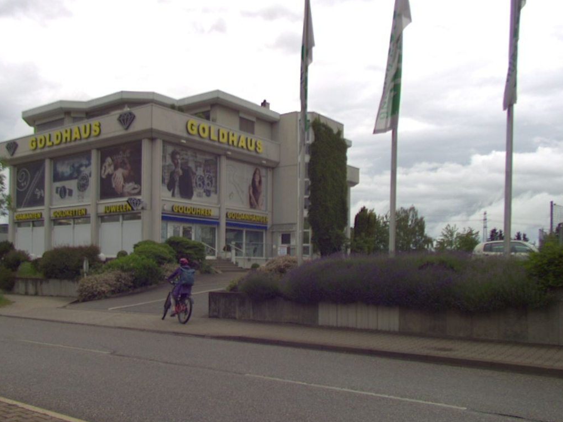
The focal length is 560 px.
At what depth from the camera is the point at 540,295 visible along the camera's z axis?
34.9ft

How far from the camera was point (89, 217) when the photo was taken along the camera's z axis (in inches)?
1390

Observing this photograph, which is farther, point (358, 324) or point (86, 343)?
point (358, 324)

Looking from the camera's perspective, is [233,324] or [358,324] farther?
[233,324]

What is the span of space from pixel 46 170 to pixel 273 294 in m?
29.7

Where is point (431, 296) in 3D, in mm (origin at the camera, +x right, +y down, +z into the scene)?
(3009, 1698, 11645)

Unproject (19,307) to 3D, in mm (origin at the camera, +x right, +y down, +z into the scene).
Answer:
(-10109, 3591, 20202)

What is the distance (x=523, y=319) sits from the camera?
11.0 m

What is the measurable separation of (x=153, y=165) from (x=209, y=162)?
5283 mm

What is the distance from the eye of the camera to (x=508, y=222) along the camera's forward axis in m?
12.2

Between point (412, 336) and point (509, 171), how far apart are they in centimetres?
393

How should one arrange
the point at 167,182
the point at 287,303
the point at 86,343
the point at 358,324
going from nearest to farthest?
the point at 86,343
the point at 358,324
the point at 287,303
the point at 167,182

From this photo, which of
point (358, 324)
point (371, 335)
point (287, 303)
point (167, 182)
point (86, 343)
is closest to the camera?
point (86, 343)

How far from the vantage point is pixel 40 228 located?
41.8 metres

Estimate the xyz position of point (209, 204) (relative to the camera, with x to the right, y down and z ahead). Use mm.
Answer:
(-4846, -458, 37005)

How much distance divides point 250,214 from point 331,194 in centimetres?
703

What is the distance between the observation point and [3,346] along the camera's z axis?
9.84 m

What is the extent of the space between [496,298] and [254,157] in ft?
99.6

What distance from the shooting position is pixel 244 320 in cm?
1437

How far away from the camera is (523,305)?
1091cm

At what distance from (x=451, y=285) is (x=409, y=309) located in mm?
1042

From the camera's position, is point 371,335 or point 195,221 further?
point 195,221

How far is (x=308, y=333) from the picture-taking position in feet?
40.4
